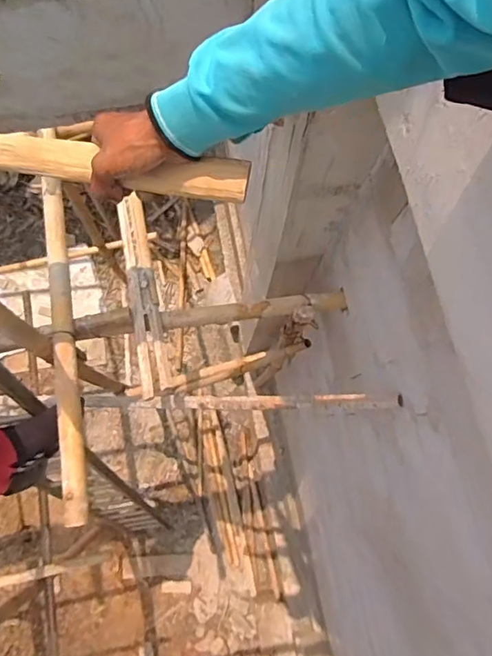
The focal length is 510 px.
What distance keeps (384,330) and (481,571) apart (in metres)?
0.587

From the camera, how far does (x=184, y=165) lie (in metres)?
0.464

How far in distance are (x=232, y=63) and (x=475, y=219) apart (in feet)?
1.499

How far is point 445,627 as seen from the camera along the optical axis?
1525 millimetres

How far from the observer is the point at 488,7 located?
24.3 centimetres

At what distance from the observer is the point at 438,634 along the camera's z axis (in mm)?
1573

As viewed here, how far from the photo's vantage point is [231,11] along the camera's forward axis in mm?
746

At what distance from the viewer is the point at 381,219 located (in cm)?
126.5

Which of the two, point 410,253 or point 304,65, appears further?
point 410,253

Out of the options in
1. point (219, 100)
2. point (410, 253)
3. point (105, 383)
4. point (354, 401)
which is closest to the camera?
point (219, 100)

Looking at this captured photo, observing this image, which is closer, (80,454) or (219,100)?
(219,100)

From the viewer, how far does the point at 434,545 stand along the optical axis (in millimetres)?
1584

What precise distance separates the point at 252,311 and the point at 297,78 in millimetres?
1417

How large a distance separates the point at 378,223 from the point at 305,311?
0.480m

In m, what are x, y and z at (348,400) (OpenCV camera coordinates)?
(0.290, 0.192, 1.499)

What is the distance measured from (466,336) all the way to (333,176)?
2.265 ft

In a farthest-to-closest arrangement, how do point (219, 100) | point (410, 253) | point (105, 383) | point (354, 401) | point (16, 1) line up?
1. point (105, 383)
2. point (354, 401)
3. point (410, 253)
4. point (16, 1)
5. point (219, 100)

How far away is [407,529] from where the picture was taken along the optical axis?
5.897 ft

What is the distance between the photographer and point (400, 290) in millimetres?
1249

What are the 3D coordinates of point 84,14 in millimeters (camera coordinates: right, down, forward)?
(-249, -483, 715)

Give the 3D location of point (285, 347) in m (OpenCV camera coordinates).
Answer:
(0.173, 0.068, 2.290)

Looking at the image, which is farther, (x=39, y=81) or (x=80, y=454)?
(x=80, y=454)

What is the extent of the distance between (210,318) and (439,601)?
40.79 inches
